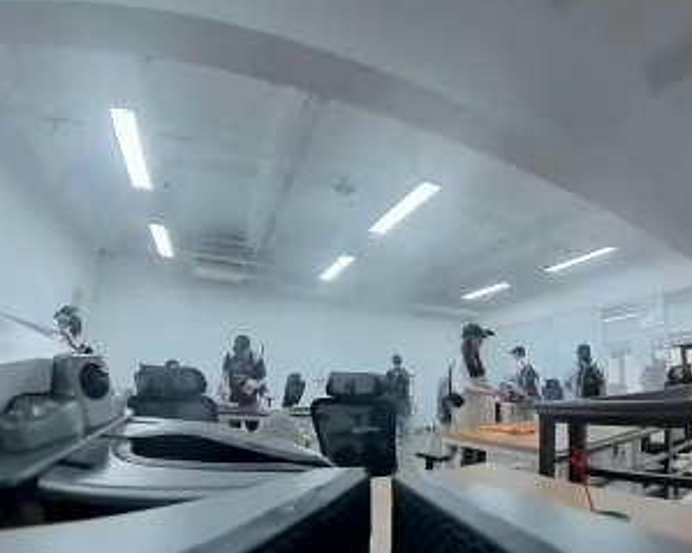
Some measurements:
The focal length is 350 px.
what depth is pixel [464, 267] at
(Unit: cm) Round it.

I'd estimate 643 centimeters.

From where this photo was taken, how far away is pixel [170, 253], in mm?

About 5282 millimeters.

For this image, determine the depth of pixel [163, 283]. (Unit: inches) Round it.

Approximately 237 inches.

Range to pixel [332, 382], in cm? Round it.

The camera is 203 centimeters from pixel [332, 382].

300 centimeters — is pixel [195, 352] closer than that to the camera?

no

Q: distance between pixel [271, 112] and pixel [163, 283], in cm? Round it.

Somewhere around 417 centimeters.

